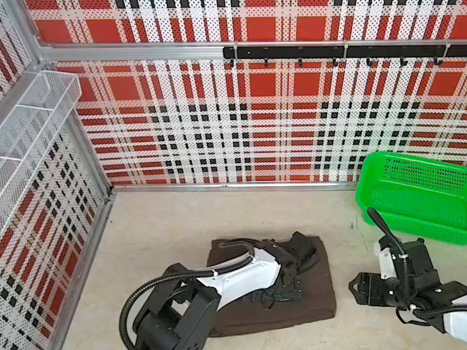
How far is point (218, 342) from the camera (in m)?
0.92
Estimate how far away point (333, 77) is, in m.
1.01
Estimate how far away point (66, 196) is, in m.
1.08
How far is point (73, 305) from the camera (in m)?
1.00
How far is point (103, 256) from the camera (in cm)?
109.3
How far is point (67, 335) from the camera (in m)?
0.93
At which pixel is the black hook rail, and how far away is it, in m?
(299, 52), 0.908 m
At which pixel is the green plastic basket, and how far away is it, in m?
(445, 200), 1.195 m
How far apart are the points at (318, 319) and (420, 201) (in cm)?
53.7
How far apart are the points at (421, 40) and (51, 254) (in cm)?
106.4
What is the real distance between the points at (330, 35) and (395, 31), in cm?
15.2
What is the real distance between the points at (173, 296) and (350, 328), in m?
0.51
